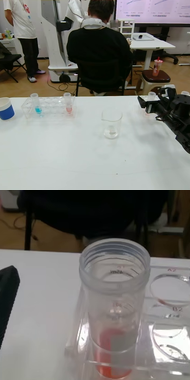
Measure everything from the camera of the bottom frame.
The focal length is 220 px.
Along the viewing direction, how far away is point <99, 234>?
About 88.9 centimetres
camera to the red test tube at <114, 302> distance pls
About 9.3 centimetres
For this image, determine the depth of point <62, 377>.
About 18.2 centimetres
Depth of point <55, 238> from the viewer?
About 159.3 centimetres
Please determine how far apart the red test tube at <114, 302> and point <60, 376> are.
About 11.9 centimetres
